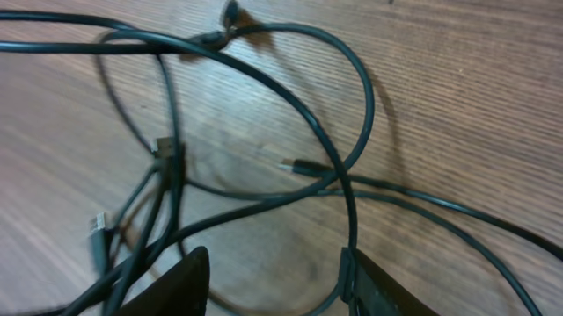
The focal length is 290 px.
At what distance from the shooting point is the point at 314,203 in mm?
156

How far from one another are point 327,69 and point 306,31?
2.7 centimetres

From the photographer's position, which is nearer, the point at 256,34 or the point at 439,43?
the point at 439,43

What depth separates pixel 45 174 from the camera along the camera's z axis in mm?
241

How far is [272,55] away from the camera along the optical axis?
171 millimetres

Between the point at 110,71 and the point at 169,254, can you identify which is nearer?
the point at 169,254

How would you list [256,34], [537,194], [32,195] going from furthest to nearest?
[32,195] → [256,34] → [537,194]

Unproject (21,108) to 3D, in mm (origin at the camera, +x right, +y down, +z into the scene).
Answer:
(-235, -45, 258)

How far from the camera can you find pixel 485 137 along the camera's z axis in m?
0.129

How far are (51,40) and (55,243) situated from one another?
175 millimetres

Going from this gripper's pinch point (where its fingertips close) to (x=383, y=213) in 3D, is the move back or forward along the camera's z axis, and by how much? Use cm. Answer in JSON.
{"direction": "forward", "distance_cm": 4.8}

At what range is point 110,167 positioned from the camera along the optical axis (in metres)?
0.213

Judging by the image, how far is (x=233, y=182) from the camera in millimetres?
175

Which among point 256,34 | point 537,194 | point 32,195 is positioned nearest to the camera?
point 537,194

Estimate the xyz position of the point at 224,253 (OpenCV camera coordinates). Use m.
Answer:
(-0.033, 0.059, 0.174)

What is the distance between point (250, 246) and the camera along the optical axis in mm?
168

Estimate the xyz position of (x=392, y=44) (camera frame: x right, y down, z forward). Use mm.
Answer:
(59, -58, 146)

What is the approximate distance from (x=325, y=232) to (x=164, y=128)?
0.127 m

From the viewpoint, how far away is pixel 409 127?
141mm

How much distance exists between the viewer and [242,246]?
17.0 centimetres

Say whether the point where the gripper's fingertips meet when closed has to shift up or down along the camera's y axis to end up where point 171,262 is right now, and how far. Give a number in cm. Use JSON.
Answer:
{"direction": "down", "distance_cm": 3.5}

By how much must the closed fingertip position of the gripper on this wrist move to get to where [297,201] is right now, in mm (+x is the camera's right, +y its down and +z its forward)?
(11, -10, 65)

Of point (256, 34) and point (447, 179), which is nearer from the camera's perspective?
point (447, 179)

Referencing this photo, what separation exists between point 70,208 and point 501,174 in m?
0.286

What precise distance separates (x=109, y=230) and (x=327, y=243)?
0.158 meters

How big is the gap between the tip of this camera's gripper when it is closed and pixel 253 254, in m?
0.077

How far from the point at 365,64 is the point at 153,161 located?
151mm
